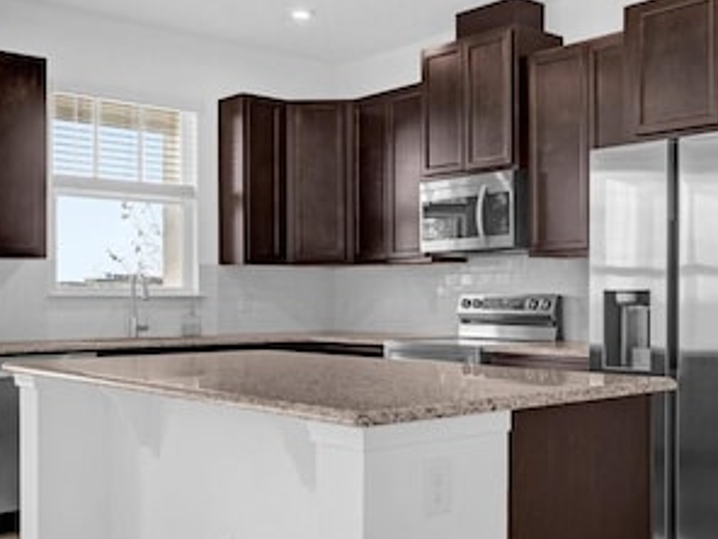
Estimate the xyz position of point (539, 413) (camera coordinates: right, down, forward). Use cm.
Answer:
(44, 36, 233)

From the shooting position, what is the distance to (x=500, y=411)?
2.17 m

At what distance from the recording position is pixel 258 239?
6.40 meters

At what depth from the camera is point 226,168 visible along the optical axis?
21.4 feet

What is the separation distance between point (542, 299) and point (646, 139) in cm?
141

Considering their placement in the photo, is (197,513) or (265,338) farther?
(265,338)

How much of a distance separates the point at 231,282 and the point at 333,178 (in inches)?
39.0

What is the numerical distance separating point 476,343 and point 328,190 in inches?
73.3

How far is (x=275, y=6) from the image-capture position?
5729 millimetres

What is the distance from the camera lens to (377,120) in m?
6.34

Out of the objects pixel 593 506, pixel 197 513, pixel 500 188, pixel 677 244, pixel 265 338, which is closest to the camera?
pixel 593 506

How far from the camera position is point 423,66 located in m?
5.68

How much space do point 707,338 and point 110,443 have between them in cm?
225

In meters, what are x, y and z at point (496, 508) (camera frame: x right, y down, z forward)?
(0.32, 0.56, 2.21)

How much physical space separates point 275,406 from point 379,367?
972mm

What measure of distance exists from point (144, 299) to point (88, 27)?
1652 mm

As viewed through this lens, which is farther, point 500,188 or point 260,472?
point 500,188

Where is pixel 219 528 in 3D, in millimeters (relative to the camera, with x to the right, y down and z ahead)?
(-422, 794, 3003)

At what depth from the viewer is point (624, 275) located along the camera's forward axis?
387cm

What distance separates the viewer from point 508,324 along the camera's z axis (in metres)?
5.39

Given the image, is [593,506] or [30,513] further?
[30,513]

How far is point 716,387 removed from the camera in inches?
138

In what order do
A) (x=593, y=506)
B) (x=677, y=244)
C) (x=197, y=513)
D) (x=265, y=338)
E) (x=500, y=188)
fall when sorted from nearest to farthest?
1. (x=593, y=506)
2. (x=197, y=513)
3. (x=677, y=244)
4. (x=500, y=188)
5. (x=265, y=338)
